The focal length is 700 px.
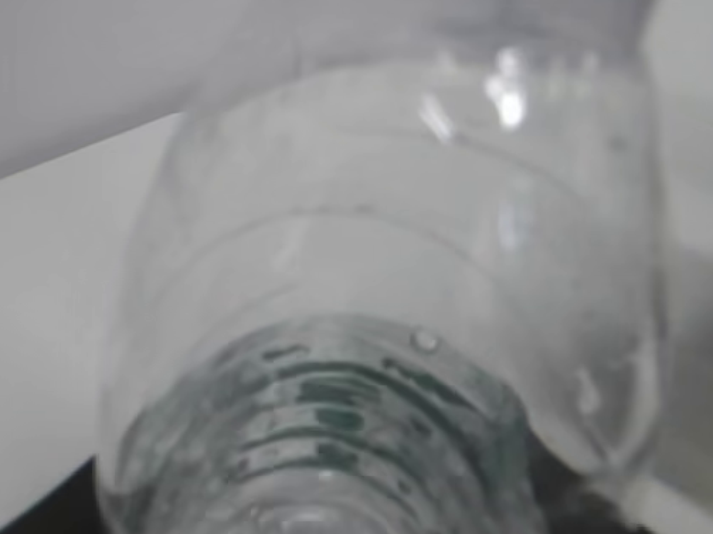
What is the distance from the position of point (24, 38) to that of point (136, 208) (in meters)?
0.112

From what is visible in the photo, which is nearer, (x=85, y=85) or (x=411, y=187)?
(x=411, y=187)

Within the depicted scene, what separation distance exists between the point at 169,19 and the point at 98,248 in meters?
0.176

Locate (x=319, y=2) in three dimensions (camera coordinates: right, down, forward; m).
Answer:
(-0.026, -0.185, 0.482)

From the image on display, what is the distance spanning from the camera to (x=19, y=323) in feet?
0.946

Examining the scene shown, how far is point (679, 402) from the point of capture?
267 millimetres

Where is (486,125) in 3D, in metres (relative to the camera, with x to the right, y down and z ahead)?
(0.076, -0.083, 0.413)

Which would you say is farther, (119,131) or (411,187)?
(119,131)

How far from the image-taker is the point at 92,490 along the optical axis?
0.086 metres

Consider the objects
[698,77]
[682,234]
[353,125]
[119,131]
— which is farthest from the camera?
[698,77]

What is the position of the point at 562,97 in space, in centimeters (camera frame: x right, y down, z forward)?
(13.2, -11.0, 45.7)

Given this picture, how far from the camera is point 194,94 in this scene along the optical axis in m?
0.471

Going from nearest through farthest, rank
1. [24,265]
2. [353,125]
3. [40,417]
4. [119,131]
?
[40,417] < [24,265] < [353,125] < [119,131]

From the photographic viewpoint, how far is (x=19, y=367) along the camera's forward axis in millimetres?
269

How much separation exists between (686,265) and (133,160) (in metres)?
0.296

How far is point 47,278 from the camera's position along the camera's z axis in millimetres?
312

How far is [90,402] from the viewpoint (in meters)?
0.255

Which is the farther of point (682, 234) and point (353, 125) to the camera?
point (353, 125)

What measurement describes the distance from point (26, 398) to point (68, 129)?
210mm

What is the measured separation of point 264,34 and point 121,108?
0.108m

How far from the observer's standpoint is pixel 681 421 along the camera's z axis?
0.853 ft

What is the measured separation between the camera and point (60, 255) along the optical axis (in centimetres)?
32.6

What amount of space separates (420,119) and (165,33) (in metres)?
0.171
